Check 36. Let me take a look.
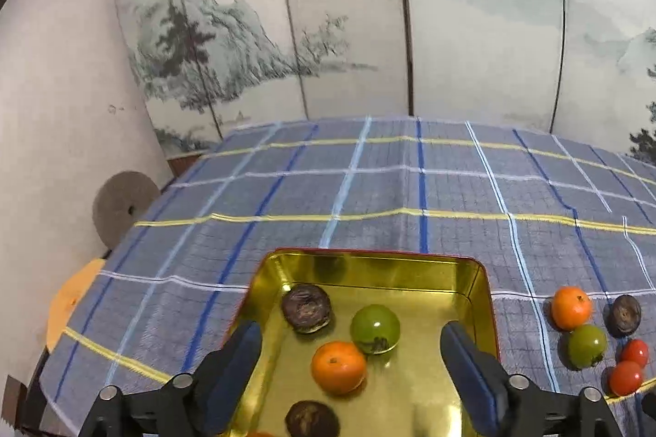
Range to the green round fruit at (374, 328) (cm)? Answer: 18.9
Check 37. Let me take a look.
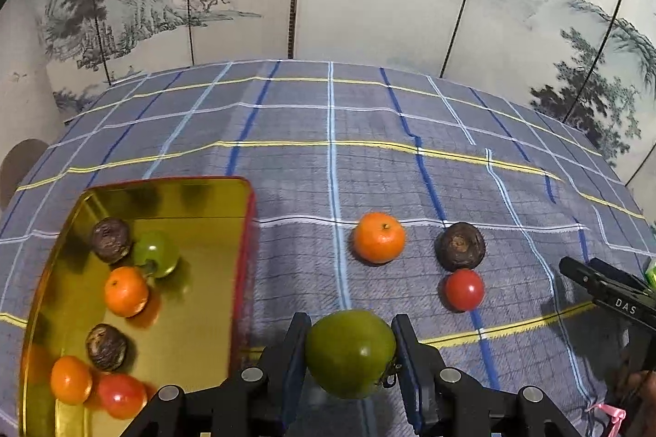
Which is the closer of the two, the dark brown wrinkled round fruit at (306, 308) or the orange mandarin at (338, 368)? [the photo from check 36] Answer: orange mandarin
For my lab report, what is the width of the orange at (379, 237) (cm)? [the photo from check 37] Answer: 3.8
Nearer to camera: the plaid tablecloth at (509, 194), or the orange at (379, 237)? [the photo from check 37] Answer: orange
